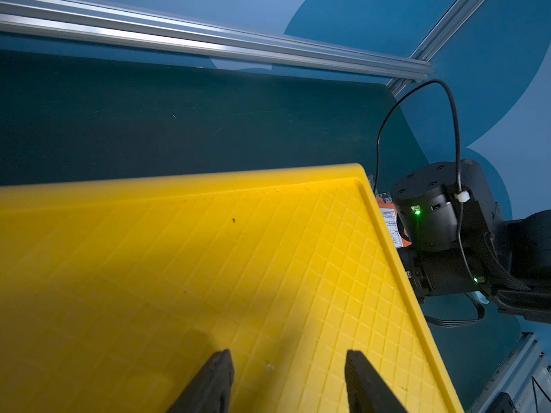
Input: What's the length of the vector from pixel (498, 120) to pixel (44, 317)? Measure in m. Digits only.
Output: 0.763
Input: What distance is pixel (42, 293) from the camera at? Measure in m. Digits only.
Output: 0.088
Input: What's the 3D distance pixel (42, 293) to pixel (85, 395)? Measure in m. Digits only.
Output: 0.037
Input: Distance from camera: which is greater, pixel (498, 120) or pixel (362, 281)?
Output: pixel (498, 120)
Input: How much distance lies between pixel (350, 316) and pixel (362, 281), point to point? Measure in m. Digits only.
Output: 0.022
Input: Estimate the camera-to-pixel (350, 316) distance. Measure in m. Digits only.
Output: 0.123
